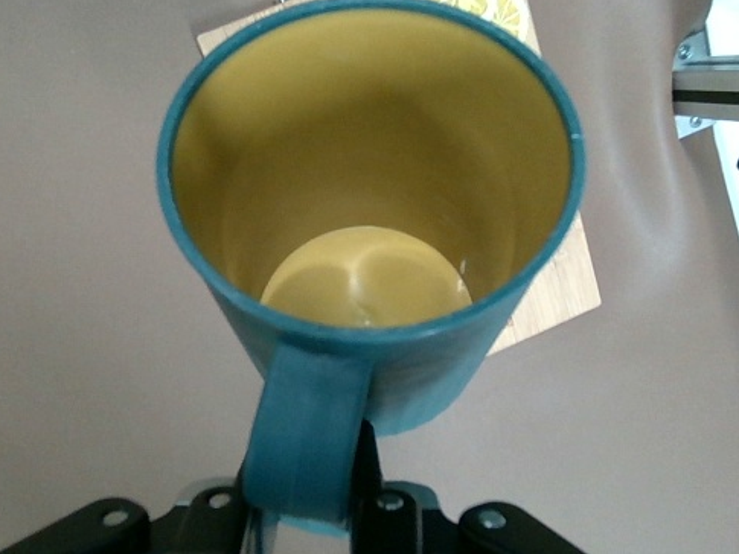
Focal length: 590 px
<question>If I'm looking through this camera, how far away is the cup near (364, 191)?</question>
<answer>19 centimeters</answer>
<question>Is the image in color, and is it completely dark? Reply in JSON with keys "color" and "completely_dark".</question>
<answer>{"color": true, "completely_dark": false}</answer>
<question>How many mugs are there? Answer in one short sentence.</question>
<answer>There is one mug.</answer>
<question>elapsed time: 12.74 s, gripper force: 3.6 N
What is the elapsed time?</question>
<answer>12.74 s</answer>
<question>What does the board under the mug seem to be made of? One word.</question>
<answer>Wood</answer>
